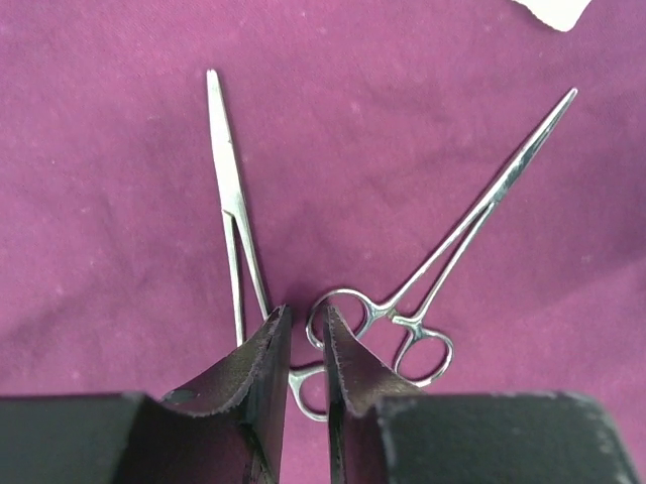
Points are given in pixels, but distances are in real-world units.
The spot at pixel (x=610, y=217) and the spot at pixel (x=16, y=137) sit about 20 cm from each other.
Compared with the spot at pixel (x=16, y=137), the spot at pixel (x=41, y=306) is farther from the lens by 2 cm.
The depth at the spot at pixel (x=537, y=455) is 3 cm.
The spot at pixel (x=610, y=217) sits deeper in the scene than the spot at pixel (x=20, y=102), by 4 cm.
The spot at pixel (x=607, y=168) appears at a camera distance of 14 cm.
The z-distance from the camera to the spot at pixel (x=426, y=303) is 15 cm.
